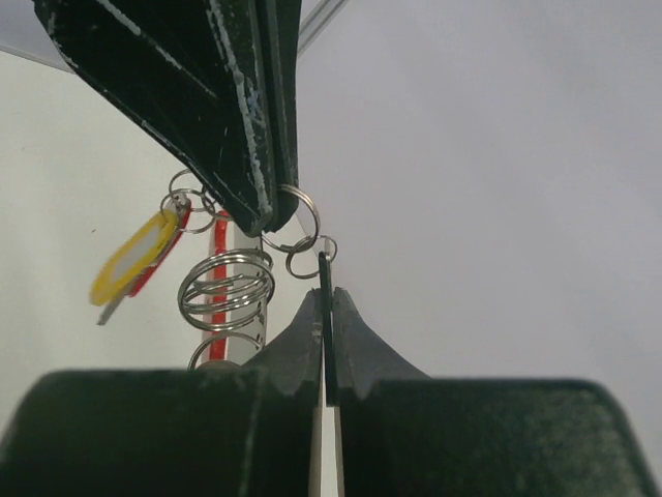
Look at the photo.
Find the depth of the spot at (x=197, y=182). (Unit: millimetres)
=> 697 millimetres.
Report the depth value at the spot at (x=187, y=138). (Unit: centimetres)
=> 12.1 centimetres.
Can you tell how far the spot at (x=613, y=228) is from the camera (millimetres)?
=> 556 millimetres.
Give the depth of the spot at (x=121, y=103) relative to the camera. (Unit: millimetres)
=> 118 millimetres.
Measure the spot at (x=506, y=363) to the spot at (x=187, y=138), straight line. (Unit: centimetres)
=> 64.6 centimetres.
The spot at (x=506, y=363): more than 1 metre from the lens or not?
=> No.
